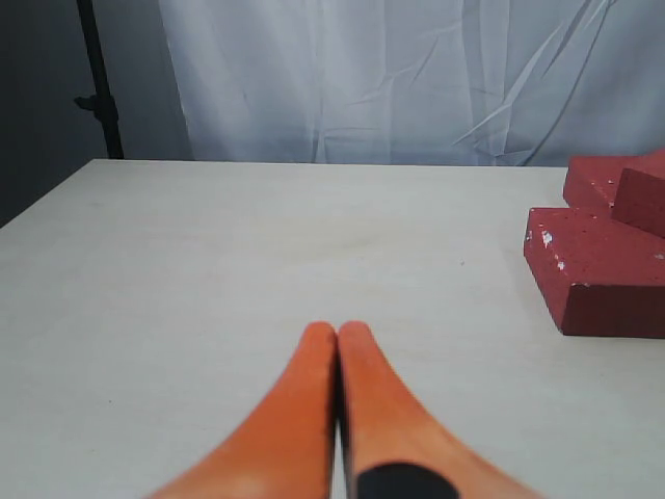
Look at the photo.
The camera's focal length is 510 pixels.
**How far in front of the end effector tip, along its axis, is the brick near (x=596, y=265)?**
251 millimetres

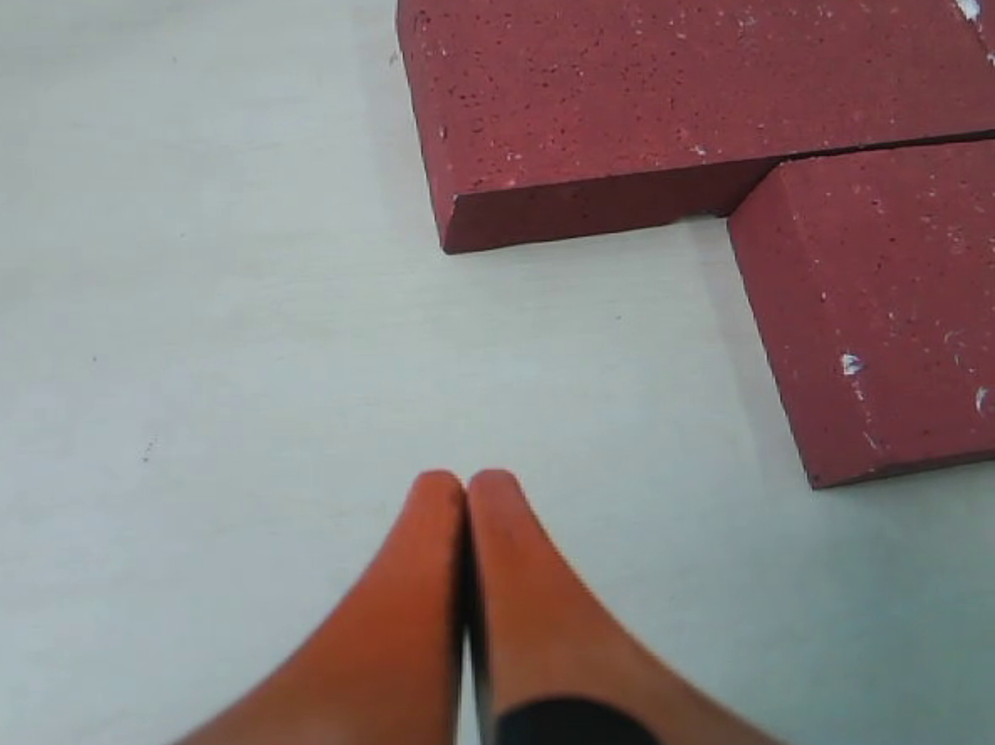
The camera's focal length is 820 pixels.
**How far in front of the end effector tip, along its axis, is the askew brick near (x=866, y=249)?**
196 millimetres

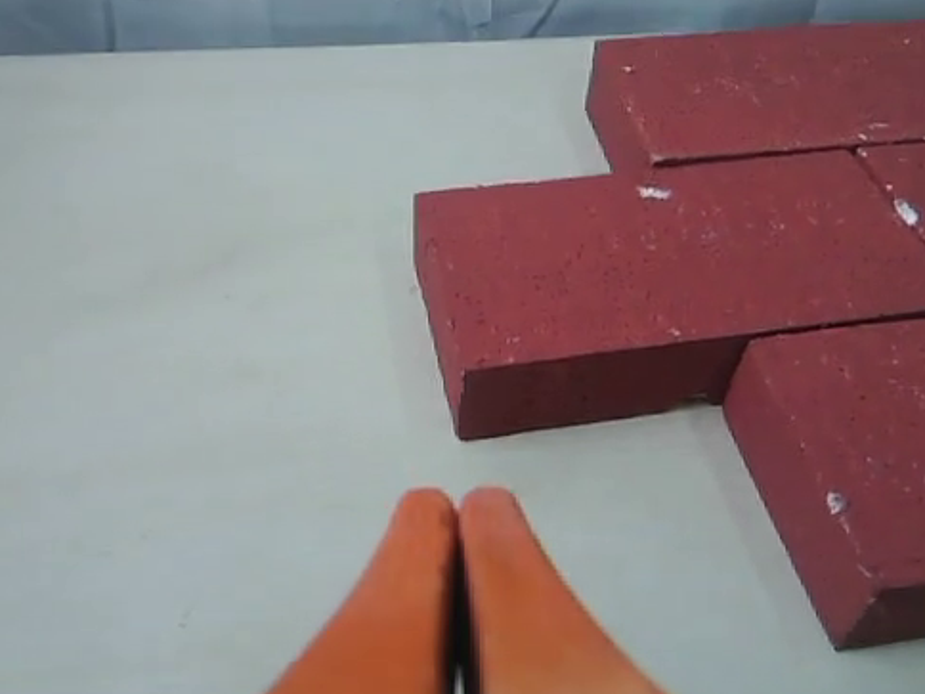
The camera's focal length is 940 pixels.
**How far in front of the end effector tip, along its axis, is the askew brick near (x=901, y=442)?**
231 millimetres

